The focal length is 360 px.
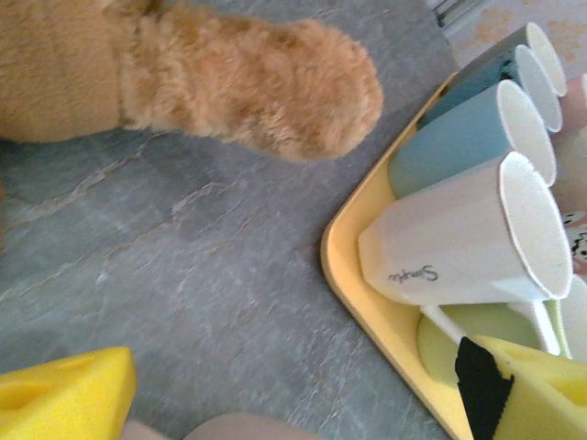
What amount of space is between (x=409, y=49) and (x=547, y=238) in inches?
11.74

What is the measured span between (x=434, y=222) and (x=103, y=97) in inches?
6.90

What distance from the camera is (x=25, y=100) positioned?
123 millimetres

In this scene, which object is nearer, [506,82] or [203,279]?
[203,279]

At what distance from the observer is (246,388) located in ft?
0.639

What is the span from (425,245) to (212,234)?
124 millimetres

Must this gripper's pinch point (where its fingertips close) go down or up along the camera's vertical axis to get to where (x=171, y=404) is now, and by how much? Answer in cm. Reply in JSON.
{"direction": "down", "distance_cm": 5.3}

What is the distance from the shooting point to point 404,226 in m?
0.222

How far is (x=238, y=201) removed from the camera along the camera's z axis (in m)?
0.227

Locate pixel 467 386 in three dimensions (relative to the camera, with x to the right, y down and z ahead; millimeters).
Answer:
(44, 41, 88)

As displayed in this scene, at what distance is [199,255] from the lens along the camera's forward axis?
0.661 ft

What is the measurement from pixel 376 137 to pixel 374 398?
0.219 meters

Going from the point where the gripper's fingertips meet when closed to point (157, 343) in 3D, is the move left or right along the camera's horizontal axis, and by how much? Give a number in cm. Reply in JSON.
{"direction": "left", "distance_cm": 6.6}

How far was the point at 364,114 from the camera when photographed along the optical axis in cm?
16.1

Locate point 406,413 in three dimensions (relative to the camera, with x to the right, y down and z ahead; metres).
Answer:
(0.084, 0.138, 0.256)

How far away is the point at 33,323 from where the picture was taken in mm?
150

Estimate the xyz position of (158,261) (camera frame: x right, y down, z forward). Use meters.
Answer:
(-0.068, 0.021, 0.187)

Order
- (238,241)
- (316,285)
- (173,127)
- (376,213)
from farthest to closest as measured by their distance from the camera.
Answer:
(376,213), (316,285), (238,241), (173,127)

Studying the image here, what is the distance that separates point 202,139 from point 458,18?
0.528 metres

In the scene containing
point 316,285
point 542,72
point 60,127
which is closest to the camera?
point 60,127

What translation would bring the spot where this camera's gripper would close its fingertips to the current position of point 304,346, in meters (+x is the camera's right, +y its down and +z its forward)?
(0.009, 0.043, 0.130)

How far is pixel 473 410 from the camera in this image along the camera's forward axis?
0.086 m

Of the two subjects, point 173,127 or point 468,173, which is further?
point 468,173

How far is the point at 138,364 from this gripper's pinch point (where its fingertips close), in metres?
0.109

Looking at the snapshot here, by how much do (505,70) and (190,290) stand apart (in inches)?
11.77

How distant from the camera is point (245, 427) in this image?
0.183m

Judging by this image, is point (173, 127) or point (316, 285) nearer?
point (173, 127)
